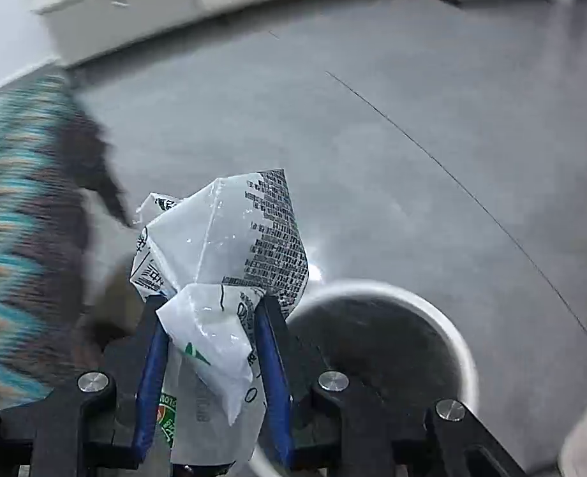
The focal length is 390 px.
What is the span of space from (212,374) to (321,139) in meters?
1.018

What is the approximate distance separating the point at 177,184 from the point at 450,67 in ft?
3.451

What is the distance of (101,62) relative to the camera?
1530 millimetres

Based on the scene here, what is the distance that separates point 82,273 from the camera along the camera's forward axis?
267 mm

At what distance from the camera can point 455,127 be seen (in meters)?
1.059

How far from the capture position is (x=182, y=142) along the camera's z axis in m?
1.104

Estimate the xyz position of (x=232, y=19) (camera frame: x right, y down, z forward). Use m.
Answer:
(-0.254, -1.049, 1.663)

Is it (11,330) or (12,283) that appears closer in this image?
(11,330)

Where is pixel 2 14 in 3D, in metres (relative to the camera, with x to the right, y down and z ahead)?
(-1.259, -1.011, 1.187)

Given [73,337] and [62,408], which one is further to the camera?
[73,337]

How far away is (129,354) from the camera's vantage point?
8.6 centimetres

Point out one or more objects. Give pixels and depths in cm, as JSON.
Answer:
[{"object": "bin", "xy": [384, 339], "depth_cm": 49.4}, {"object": "grey floor", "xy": [441, 122], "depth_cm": 107.4}, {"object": "crumpled white wrapper", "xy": [231, 250], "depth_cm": 12.3}]

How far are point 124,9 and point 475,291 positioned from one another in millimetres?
1526

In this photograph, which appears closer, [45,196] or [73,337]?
[73,337]

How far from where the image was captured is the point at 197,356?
0.097 m

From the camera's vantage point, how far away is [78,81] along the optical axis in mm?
1452

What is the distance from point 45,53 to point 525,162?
1.994 meters

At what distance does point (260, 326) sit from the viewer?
10.6 cm
